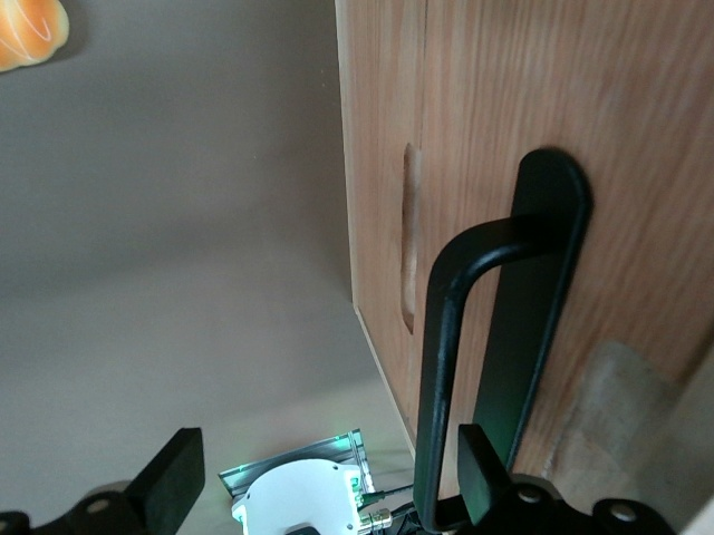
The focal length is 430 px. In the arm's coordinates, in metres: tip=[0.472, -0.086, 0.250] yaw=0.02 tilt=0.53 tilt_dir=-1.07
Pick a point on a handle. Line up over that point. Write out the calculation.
Handle: at (537, 242)
Spot straight below the gripper: (265, 164)
Gap right in the picture ≈ 0.062 m
Gap up in the picture ≈ 0.073 m (as if seen from straight overhead; perspective puts the point's pixel below the landing spot)
Picture right, in the arm's axes = (cos(yaw), sin(yaw)) = (cos(0.02), sin(0.02)) = (1.000, 0.020)
Picture up, in the arm's axes = (-sin(yaw), cos(yaw)) = (-0.020, 1.000)
Move = gap right × picture right + gap up × picture up = 0.062 × (1.000, 0.020) + 0.073 × (-0.020, 1.000) = (0.061, 0.074) m
Target = tip + move = (0.472, -0.086) + (0.061, 0.074) = (0.533, -0.012) m
Distance to move = √(0.061² + 0.074²) = 0.096 m
Lined up before moving (within 0.02 m)? 0.096 ≥ 0.02, so no
